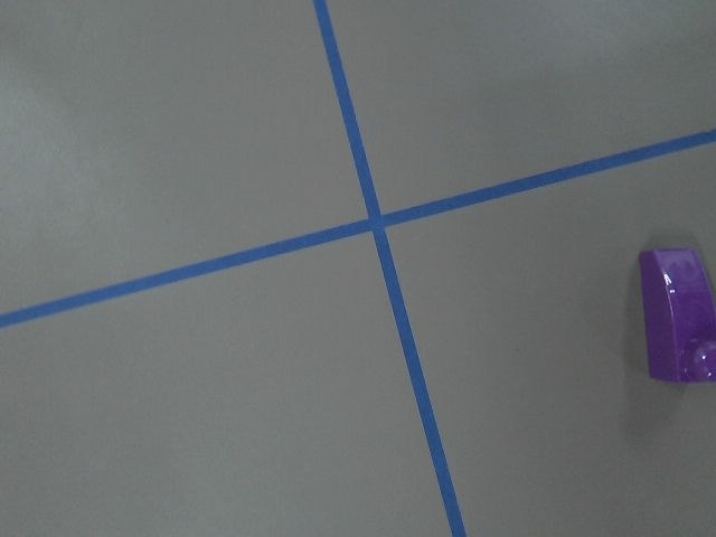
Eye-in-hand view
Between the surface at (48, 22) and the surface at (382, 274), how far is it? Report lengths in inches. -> The 3D distance between the surface at (382, 274) and the surface at (48, 22) comes to 13.5 inches.
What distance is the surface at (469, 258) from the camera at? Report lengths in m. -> The surface at (469, 258) sits 0.401 metres from the camera.
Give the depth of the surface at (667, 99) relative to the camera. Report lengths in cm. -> From the viewpoint of this photo, the surface at (667, 99) is 40.8 centimetres away.
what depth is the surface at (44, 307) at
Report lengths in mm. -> The depth of the surface at (44, 307) is 404 millimetres.
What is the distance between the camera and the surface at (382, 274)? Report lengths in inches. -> Seen from the camera, the surface at (382, 274) lies at a depth of 15.8 inches.
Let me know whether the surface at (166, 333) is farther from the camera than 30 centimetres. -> yes
